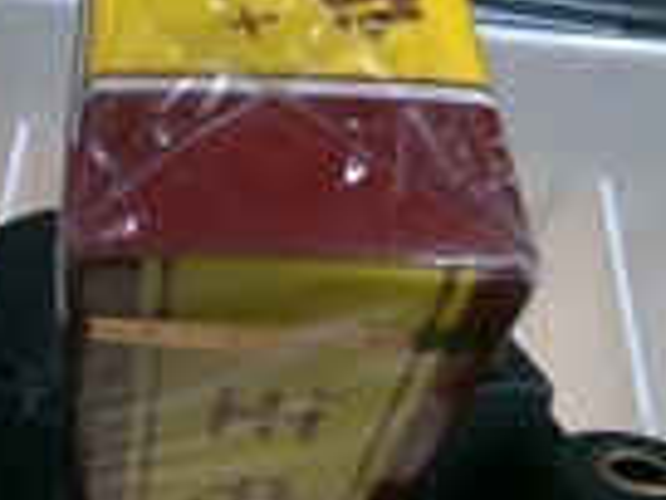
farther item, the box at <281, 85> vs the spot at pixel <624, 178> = The spot at pixel <624, 178>
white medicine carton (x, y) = Not found
